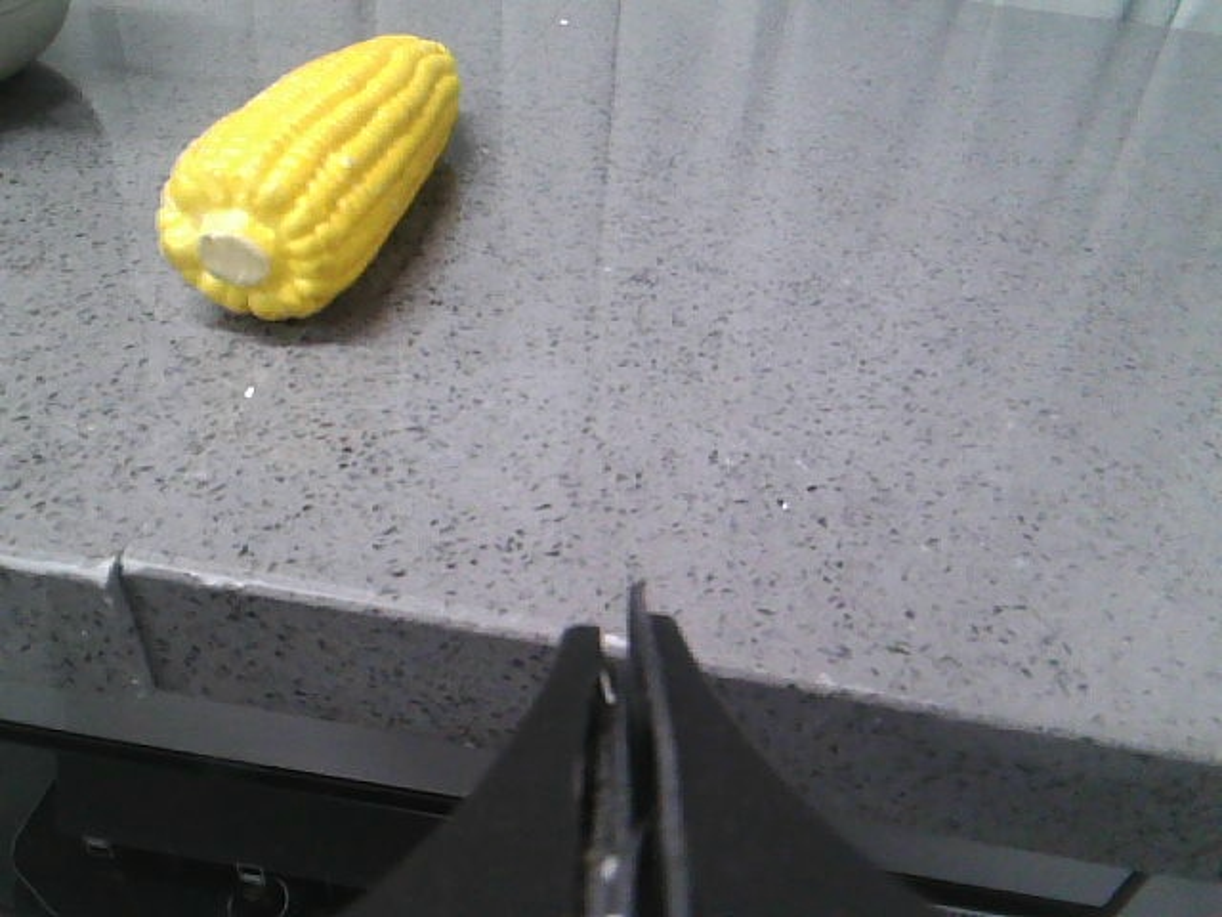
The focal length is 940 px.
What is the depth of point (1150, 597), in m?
0.201
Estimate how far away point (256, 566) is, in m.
0.184
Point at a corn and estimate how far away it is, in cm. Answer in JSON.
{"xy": [281, 201], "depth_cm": 22.7}
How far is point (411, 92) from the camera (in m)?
0.292
